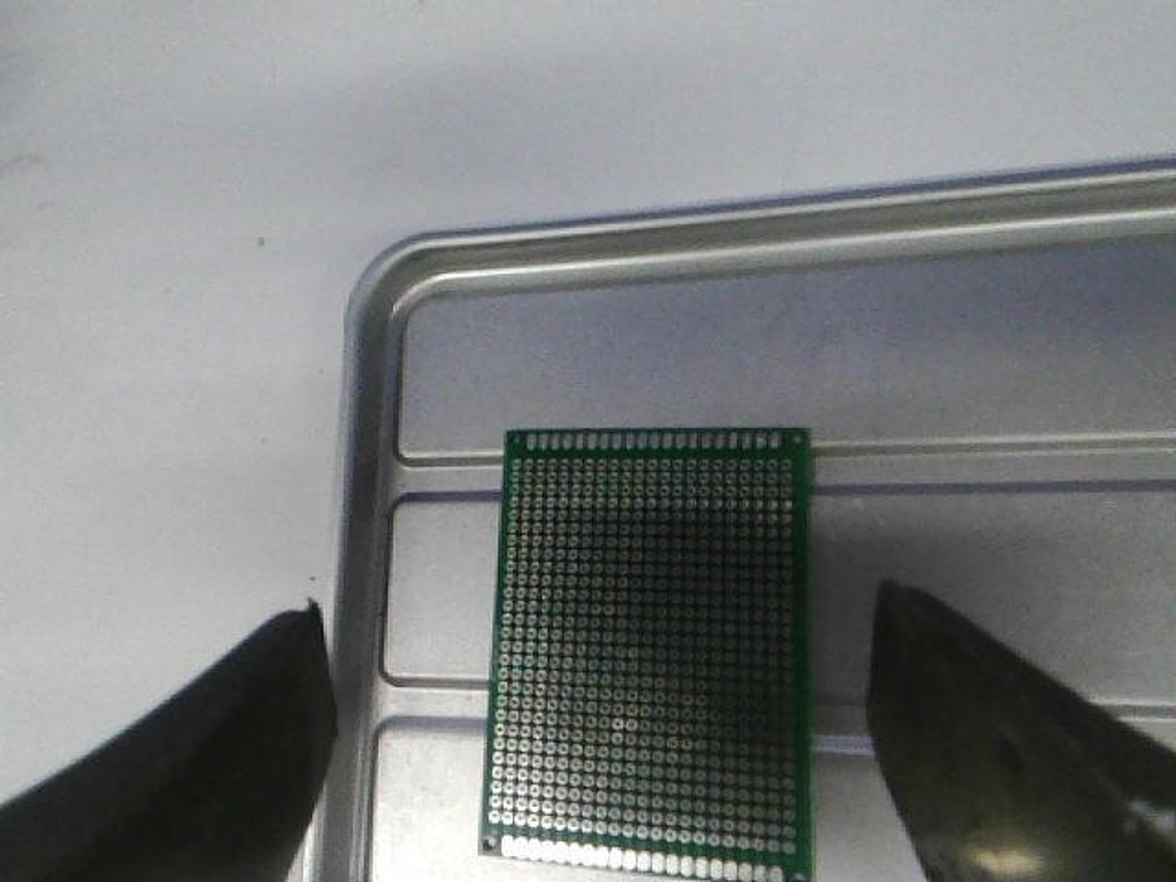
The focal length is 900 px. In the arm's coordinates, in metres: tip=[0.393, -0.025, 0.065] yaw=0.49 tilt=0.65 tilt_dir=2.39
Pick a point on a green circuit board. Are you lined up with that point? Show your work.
Green circuit board: at (647, 644)
Where the gripper would land, going straight down: (678, 662)
Error right in the image: about -0.006 m
Error up in the image: about 0.003 m
Image right, in the arm's axes = (cos(yaw), sin(yaw)) = (cos(0.49), sin(0.49)) = (0.882, 0.471)
Image up, in the arm's axes = (-sin(yaw), cos(yaw)) = (-0.471, 0.882)
Move = error right * image right + error up * image up = -0.006 * (0.882, 0.471) + 0.003 * (-0.471, 0.882) = (-0.007, 0.000) m
Goal = tip + move = (0.393, -0.025) + (-0.007, 0.000) = (0.386, -0.025) m
Length of the move = sqrt((-0.007)^2 + 0.000^2) = 0.007 m
Lined up (within 0.02 m)? 0.007 < 0.02, so yes
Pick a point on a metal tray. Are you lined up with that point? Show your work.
Metal tray: at (370, 554)
Where the gripper would land, going straight down: (678, 662)
Error right in the image: about -0.065 m
Error up in the image: about 0.023 m
Image right, in the arm's axes = (cos(yaw), sin(yaw)) = (cos(0.49), sin(0.49)) = (0.882, 0.471)
Image up, in the arm's axes = (-sin(yaw), cos(yaw)) = (-0.471, 0.882)
Move = error right * image right + error up * image up = -0.065 * (0.882, 0.471) + 0.023 * (-0.471, 0.882) = (-0.068, -0.010) m
Goal = tip + move = (0.393, -0.025) + (-0.068, -0.010) = (0.325, -0.035) m
Length of the move = sqrt((-0.068)^2 + (-0.010)^2) = 0.069 m
Lined up (within 0.02 m)? 0.069 >= 0.02, so no
